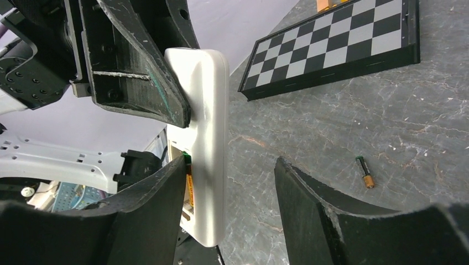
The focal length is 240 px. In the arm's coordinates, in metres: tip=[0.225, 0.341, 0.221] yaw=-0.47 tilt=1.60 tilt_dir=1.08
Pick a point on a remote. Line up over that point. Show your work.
Remote: at (207, 127)
Going straight down, the gripper lands at: (230, 160)
Gap right in the image: about 0.008 m, after correcting for the viewing angle (in raw pixels, the point is left of the landing spot)
Gap up in the image: about 0.002 m
Image right, in the arm's axes = (cos(yaw), sin(yaw)) = (cos(-0.47), sin(-0.47)) = (0.892, -0.453)
Image up, in the arm's axes = (-sin(yaw), cos(yaw)) = (0.453, 0.892)
Move = gap right * image right + gap up * image up = 0.008 * (0.892, -0.453) + 0.002 * (0.453, 0.892) = (0.008, -0.002) m
Target = tip + move = (0.225, 0.341) + (0.008, -0.002) = (0.233, 0.339) m
Length of the move = sqrt(0.008^2 + (-0.002)^2) = 0.008 m
Lined up before the move (within 0.02 m)? 0.008 < 0.02, so yes
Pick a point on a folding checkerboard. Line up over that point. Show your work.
Folding checkerboard: at (338, 46)
Going straight down, the gripper lands at: (230, 160)
Gap right in the image: about 0.089 m
Gap up in the image: about 0.280 m
Image right, in the arm's axes = (cos(yaw), sin(yaw)) = (cos(-0.47), sin(-0.47)) = (0.892, -0.453)
Image up, in the arm's axes = (-sin(yaw), cos(yaw)) = (0.453, 0.892)
Move = gap right * image right + gap up * image up = 0.089 * (0.892, -0.453) + 0.280 * (0.453, 0.892) = (0.206, 0.209) m
Target = tip + move = (0.225, 0.341) + (0.206, 0.209) = (0.431, 0.550) m
Length of the move = sqrt(0.206^2 + 0.209^2) = 0.293 m
Lined up before the move (within 0.02 m)? 0.293 >= 0.02, so no
